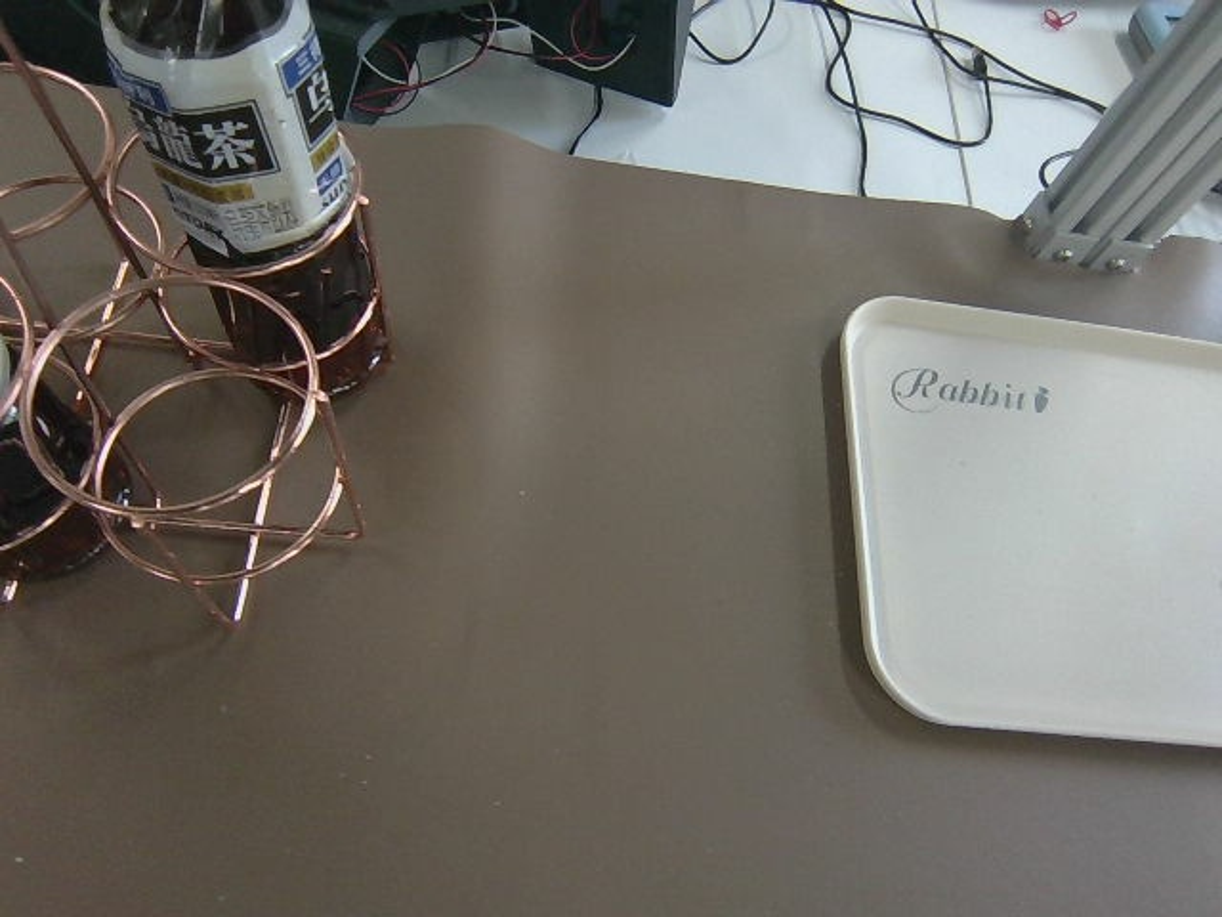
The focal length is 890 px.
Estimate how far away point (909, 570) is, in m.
0.409
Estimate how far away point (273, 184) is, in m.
0.288
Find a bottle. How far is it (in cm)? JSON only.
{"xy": [222, 77], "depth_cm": 25.4}
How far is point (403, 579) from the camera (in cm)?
37.6
